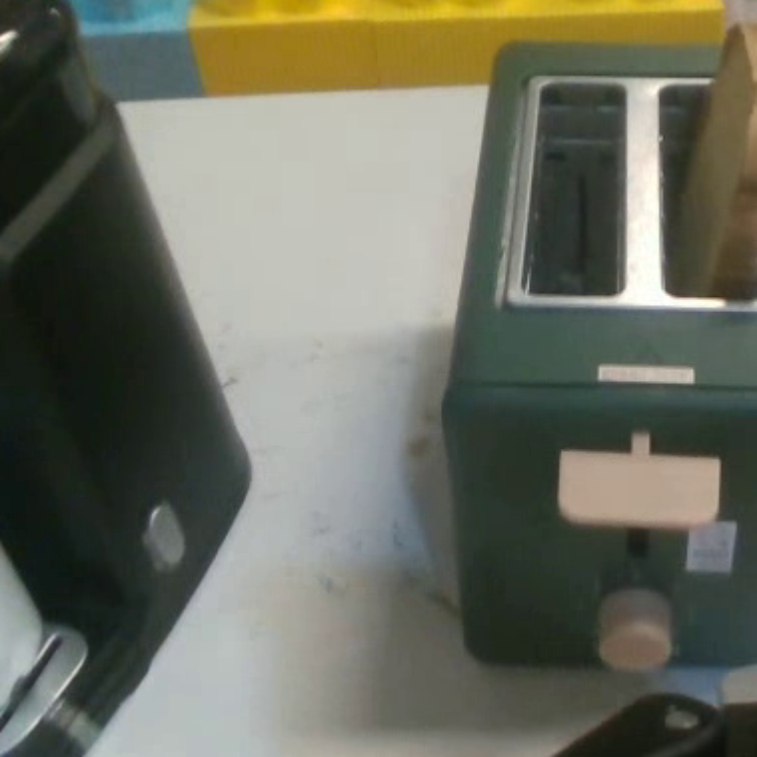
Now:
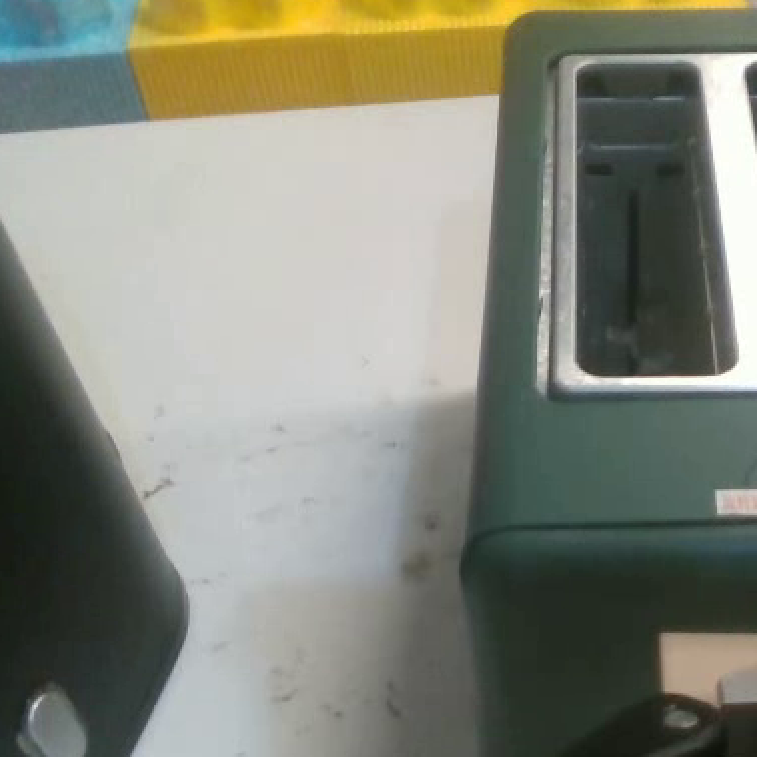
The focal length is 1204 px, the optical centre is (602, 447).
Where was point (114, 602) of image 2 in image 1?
[204, 452]
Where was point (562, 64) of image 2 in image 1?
[530, 82]
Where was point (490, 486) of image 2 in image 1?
[461, 359]
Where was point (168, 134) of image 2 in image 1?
[229, 109]
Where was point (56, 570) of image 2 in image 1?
[170, 423]
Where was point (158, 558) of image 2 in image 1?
[232, 427]
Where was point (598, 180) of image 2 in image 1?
[555, 164]
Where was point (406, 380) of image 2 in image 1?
[415, 311]
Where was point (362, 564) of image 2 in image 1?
[378, 443]
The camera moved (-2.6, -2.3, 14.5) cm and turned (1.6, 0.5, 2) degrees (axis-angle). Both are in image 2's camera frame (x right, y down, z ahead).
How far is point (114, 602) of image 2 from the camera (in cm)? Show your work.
Same point in image 1: (204, 452)
Lens distortion: small
With the camera's turn undone = (204, 452) rotated by (-1.6, -0.5, -2) degrees = (193, 500)
Disparity in y = 500 - 602 = -102 px
Pixels from centre = 500 - 447 = 53 px
Depth = (focal length * move down - pixels from centre * move ahead) / disparity = (1204 * (-2.3) - 53 * 14.5) / (-102) = (-2769.2 - 768.5) / (-102) = -3537.7 / (-102) = 34.7 cm
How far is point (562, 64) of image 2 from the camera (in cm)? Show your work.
Same point in image 1: (530, 82)
Lens distortion: small
With the camera's turn undone = (530, 82) rotated by (-1.6, -0.5, -2) degrees = (508, 121)
Disparity in y = 121 - 64 = 57 px
Pixels from centre = 121 - 447 = -326 px
Depth = (focal length * move down - pixels from centre * move ahead) / disparity = (1204 * (-2.3) - (-326) * 14.5) / 57 = (-2769.2 - (-4727)) / 57 = 1957.8 / 57 = 34.3 cm
